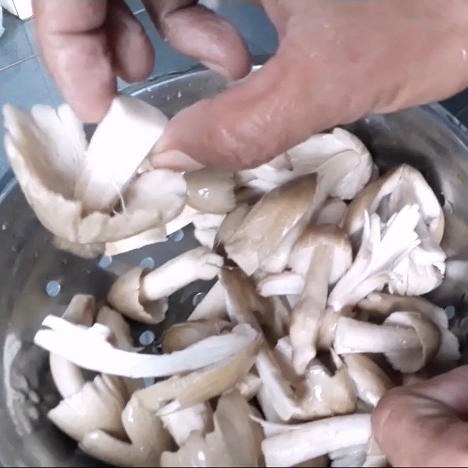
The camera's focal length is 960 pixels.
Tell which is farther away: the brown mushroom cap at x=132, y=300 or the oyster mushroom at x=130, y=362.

The brown mushroom cap is deeper.

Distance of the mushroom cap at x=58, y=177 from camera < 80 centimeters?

yes

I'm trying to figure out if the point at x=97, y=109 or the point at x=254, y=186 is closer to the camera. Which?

The point at x=97, y=109 is closest.

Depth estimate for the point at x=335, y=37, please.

Roughly 33.9 centimeters.

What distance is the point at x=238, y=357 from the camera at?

Roughly 33.9 centimeters.

